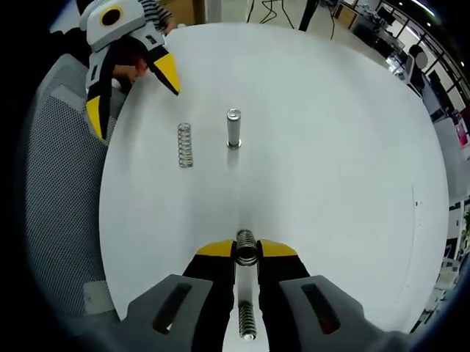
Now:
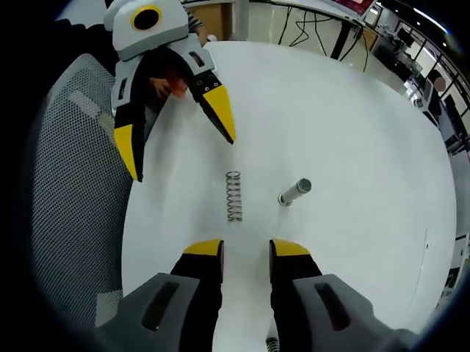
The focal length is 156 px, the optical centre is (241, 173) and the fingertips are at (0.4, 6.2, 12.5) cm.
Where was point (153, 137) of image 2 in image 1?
[123, 114]
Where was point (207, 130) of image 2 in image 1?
[167, 98]
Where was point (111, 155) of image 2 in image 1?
[91, 143]
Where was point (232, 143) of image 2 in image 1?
[177, 94]
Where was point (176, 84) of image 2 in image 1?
[139, 65]
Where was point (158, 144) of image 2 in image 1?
[128, 118]
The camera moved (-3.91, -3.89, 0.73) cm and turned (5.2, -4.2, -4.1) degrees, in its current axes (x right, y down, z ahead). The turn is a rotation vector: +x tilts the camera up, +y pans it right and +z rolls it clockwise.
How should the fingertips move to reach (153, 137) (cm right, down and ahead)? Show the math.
Same point in image 1: (123, 114)
Lens distortion: too large to triangulate
Depth by eye ≈ 19.9 cm
Right of the camera ≈ -12.9 cm
Down from the camera ≈ -5.3 cm
Offset = (right, down, depth) - fingertips = (-12.9, -5.3, 19.9) - (0.4, 6.2, 12.5) = (-13.3, -11.5, 7.4) cm
Between the fingers? no
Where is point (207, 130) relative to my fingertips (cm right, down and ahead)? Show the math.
Same point in image 1: (167, 98)
Lens distortion: too large to triangulate
Depth by eye ≈ 20.0 cm
Right of the camera ≈ -4.5 cm
Down from the camera ≈ -5.8 cm
Offset = (right, down, depth) - fingertips = (-4.5, -5.8, 20.0) - (0.4, 6.2, 12.5) = (-4.9, -12.0, 7.5) cm
Between the fingers? no
